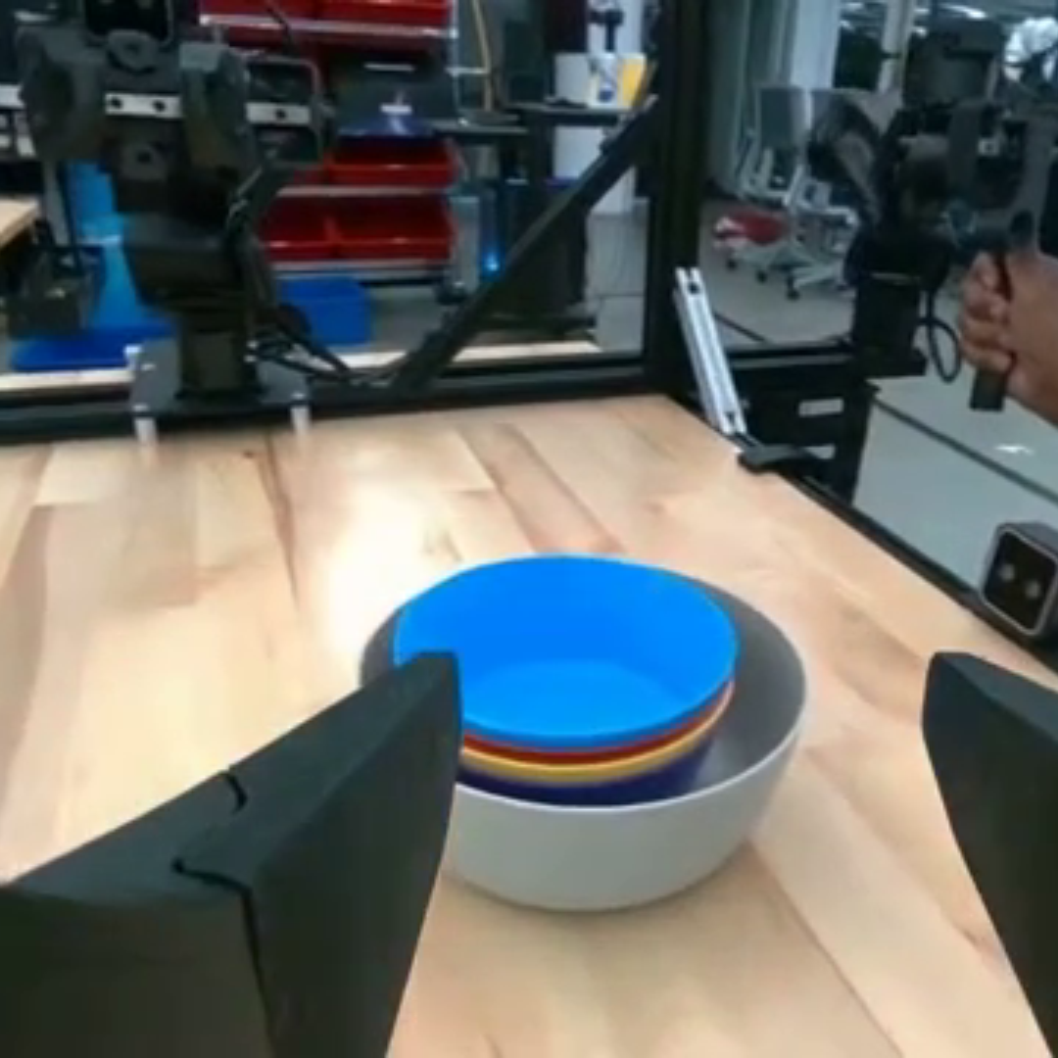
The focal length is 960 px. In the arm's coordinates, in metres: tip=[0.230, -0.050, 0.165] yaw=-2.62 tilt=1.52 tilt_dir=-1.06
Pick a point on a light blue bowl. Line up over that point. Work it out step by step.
Light blue bowl: pixel (559, 653)
Going straight down, the gripper lands: below the image
Error right in the image: about -0.028 m
Error up in the image: about 0.235 m
Image right, in the arm's axes = (cos(yaw), sin(yaw)) = (cos(-2.62), sin(-2.62)) = (-0.867, -0.498)
Image up, in the arm's axes = (-sin(yaw), cos(yaw)) = (0.498, -0.867)
Move = error right * image right + error up * image up = -0.028 * (-0.867, -0.498) + 0.235 * (0.498, -0.867) = (0.141, -0.190) m
Target = tip + move = (0.230, -0.050) + (0.141, -0.190) = (0.371, -0.240) m
Length of the move = sqrt(0.141^2 + (-0.190)^2) = 0.237 m
Lined up before the move (within 0.02 m)? 0.237 >= 0.02, so no
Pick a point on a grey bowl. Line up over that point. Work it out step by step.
Grey bowl: pixel (650, 839)
Going straight down, the gripper lands: below the image
Error right in the image: about 0.005 m
Error up in the image: about 0.132 m
Image right, in the arm's axes = (cos(yaw), sin(yaw)) = (cos(-2.62), sin(-2.62)) = (-0.867, -0.498)
Image up, in the arm's axes = (-sin(yaw), cos(yaw)) = (0.498, -0.867)
Move = error right * image right + error up * image up = 0.005 * (-0.867, -0.498) + 0.132 * (0.498, -0.867) = (0.061, -0.117) m
Target = tip + move = (0.230, -0.050) + (0.061, -0.117) = (0.291, -0.167) m
Length of the move = sqrt(0.061^2 + (-0.117)^2) = 0.132 m
Lined up before the move (within 0.02 m)? 0.132 >= 0.02, so no
